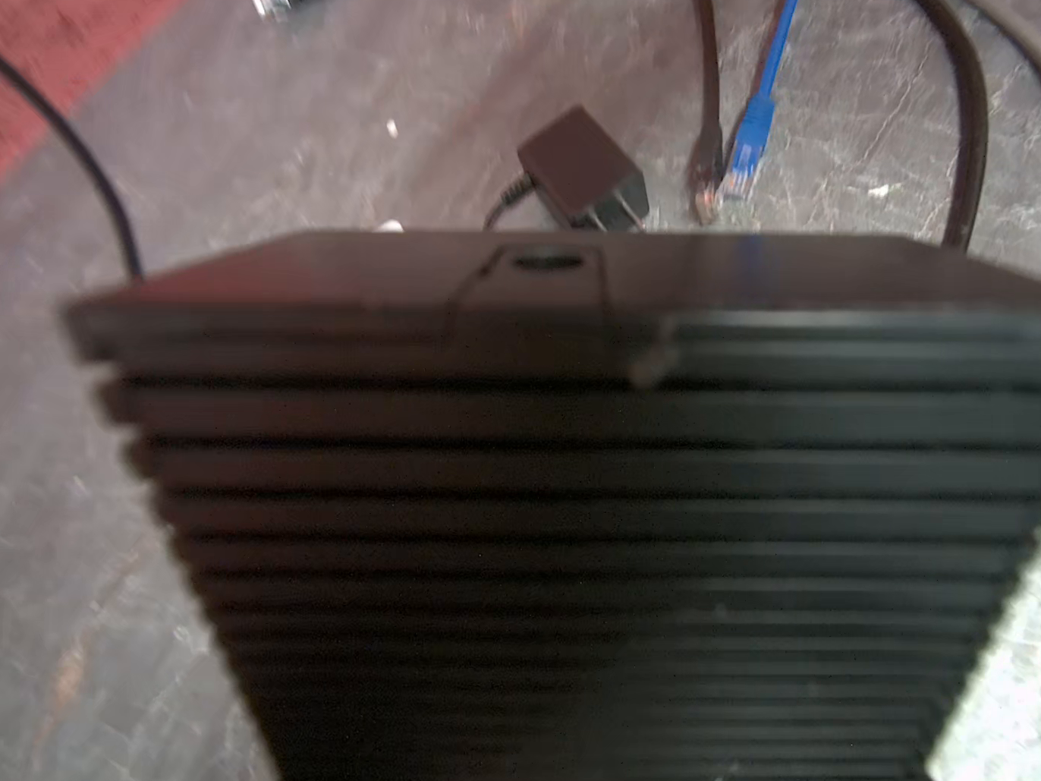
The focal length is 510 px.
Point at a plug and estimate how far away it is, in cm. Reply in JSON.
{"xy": [589, 182], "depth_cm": 20.4}
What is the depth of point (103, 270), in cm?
29.6
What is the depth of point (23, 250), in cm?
32.3
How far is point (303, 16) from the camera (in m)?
0.347
